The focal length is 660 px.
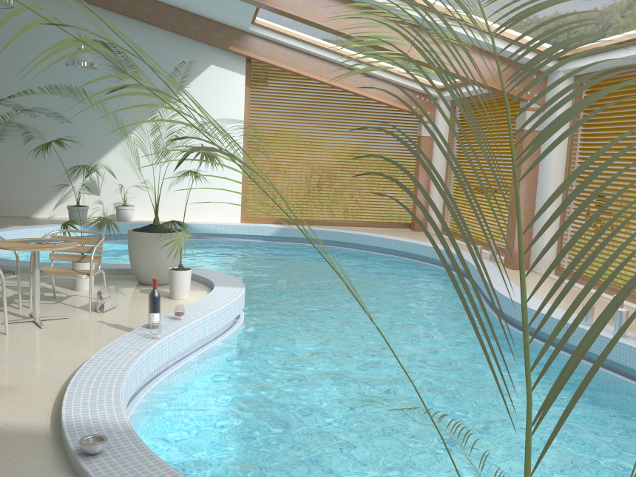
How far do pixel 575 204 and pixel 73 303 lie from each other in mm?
7280

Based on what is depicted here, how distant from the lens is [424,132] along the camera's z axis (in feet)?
48.9

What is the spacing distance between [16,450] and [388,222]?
1260 cm

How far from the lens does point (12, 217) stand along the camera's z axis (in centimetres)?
1390

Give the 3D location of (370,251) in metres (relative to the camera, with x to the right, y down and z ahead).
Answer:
(1.08, 0.27, 13.33)

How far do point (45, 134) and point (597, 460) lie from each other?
12769 millimetres

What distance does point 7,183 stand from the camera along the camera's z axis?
13.9 m

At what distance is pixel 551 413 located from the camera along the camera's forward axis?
5042 mm

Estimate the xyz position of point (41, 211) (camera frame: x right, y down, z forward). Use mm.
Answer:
(-5873, -578, 14087)

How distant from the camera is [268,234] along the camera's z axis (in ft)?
46.1

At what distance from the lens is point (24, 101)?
1376 cm

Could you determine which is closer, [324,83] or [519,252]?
[519,252]

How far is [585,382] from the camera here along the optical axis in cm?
105

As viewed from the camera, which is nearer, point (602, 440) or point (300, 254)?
point (602, 440)

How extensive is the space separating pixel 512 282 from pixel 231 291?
4.19m

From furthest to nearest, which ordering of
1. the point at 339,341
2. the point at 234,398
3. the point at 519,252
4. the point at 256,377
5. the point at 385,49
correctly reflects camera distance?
the point at 385,49
the point at 339,341
the point at 256,377
the point at 234,398
the point at 519,252

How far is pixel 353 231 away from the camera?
1466 cm

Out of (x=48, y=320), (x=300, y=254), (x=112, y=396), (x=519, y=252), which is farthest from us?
(x=300, y=254)

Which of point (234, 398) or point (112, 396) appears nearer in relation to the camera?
point (112, 396)

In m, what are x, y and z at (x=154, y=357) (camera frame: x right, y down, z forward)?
(-1.30, 0.95, 5.24)

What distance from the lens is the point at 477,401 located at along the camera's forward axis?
524 cm

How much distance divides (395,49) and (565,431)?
6.42m

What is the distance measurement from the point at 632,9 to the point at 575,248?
6.32 m
